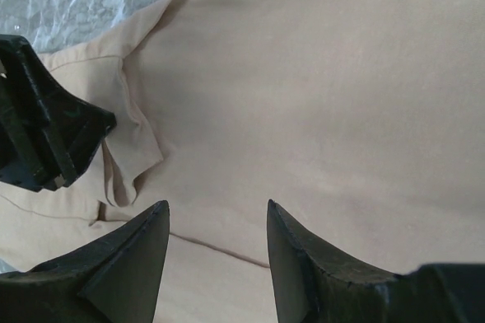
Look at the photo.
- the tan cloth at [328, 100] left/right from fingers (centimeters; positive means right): 7.3
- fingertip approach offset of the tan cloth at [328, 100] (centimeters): 9.5
